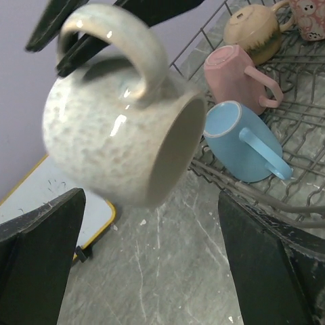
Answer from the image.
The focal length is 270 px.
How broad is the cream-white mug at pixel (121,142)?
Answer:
My estimate is 10.5 cm.
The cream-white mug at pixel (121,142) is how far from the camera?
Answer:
Estimated at 13.7 cm.
